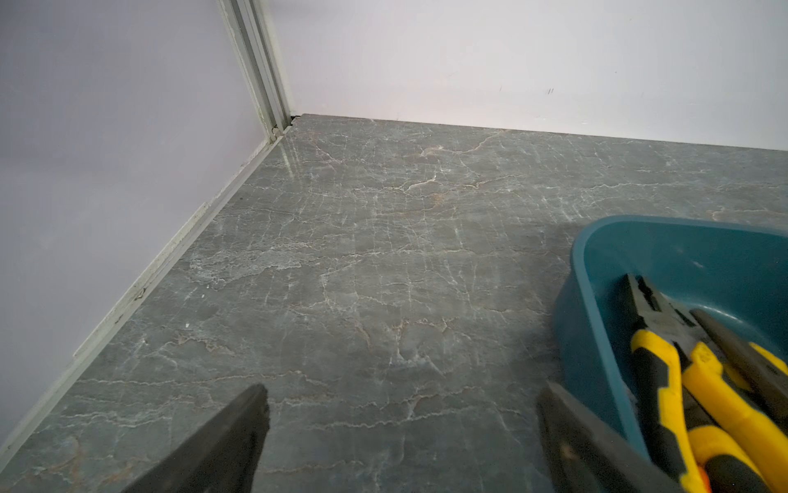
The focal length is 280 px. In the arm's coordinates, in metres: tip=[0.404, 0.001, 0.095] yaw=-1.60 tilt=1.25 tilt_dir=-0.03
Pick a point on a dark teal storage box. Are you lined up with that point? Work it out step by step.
Dark teal storage box: pixel (718, 266)
Spot straight below the gripper: (399, 450)
Offset right in the image ≈ 0.215 m
Offset up in the image ≈ 0.088 m
Image right, in the arm's axes = (cos(yaw), sin(yaw)) = (cos(-1.60), sin(-1.60)) = (-0.029, -1.000)
Image up, in the arm's axes = (-sin(yaw), cos(yaw)) = (1.000, -0.029)
Move = offset right · image right + offset up · image up = 0.215 · (-0.029, -1.000) + 0.088 · (1.000, -0.029) = (0.082, -0.218) m
Goal = tip + move = (0.404, 0.001) + (0.082, -0.218) = (0.486, -0.217) m
Distance to move = √(0.082² + (-0.218)²) = 0.233 m
Lined up (within 0.02 m)? 0.233 ≥ 0.02, so no
